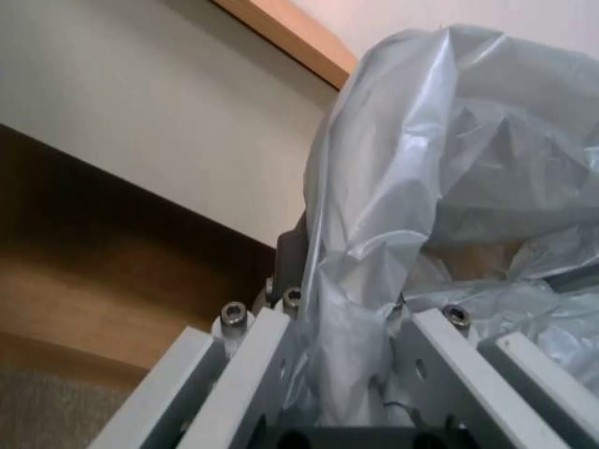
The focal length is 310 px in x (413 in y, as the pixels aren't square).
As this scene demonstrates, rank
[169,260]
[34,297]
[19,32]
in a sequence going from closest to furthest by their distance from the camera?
[19,32]
[34,297]
[169,260]

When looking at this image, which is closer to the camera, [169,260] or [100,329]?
[100,329]

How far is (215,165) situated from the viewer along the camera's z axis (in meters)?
0.285

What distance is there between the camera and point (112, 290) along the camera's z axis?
0.475m

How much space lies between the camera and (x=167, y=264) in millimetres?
560

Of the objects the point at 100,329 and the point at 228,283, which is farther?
the point at 228,283

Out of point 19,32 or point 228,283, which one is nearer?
point 19,32

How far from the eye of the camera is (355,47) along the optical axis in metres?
0.567

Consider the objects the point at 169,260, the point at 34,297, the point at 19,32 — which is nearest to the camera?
the point at 19,32

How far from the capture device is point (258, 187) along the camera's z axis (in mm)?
299

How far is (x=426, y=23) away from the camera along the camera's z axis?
56.3cm

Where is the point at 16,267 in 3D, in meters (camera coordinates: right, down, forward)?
(-0.397, 0.047, 0.422)

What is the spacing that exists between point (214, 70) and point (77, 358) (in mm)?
363

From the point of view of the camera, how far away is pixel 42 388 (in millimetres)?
409

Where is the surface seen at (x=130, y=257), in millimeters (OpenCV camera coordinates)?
(-295, 45, 530)

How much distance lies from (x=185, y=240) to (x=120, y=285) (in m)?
0.153

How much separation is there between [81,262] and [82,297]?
53 millimetres

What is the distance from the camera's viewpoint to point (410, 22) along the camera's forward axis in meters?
0.561

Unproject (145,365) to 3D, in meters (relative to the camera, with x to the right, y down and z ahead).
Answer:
(-0.220, 0.152, 0.431)

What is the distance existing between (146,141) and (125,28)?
69mm

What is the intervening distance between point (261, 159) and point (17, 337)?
36.3cm

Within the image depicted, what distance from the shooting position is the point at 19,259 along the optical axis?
0.430 metres

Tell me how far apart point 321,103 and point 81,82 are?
0.197 meters
